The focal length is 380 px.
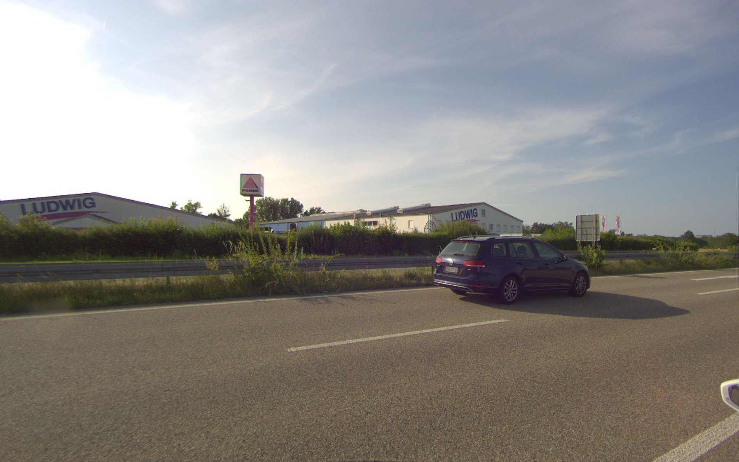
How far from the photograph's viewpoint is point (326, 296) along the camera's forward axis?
8539mm

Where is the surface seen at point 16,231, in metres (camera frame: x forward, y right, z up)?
(23.86, -22.41, 0.14)

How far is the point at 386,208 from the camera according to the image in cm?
7905

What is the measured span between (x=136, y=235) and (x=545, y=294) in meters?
27.1

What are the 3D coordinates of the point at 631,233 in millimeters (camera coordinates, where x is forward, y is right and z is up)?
(59303, 40461, 76)

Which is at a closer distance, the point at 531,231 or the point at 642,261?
the point at 642,261

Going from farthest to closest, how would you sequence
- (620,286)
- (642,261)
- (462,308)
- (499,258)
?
(642,261)
(620,286)
(499,258)
(462,308)

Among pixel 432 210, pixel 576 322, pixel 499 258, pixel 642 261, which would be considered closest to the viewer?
pixel 576 322

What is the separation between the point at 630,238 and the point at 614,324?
2246 inches

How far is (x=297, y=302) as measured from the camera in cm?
784

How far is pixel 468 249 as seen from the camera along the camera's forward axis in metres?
8.09

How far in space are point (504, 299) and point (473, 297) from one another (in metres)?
0.69

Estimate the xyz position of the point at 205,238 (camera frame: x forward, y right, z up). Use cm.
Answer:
(2763, -1214, -32)

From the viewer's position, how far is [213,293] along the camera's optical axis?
8329 millimetres

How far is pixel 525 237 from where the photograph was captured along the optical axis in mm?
46141

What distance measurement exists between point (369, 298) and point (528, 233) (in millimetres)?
42343

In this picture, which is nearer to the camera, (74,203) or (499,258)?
(499,258)

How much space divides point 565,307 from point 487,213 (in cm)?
6636

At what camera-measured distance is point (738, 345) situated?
5.36 meters

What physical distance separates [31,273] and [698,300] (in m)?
14.6

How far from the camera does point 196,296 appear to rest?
8.21 meters

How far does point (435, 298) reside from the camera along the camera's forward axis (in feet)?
28.2

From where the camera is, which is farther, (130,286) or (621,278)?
(621,278)
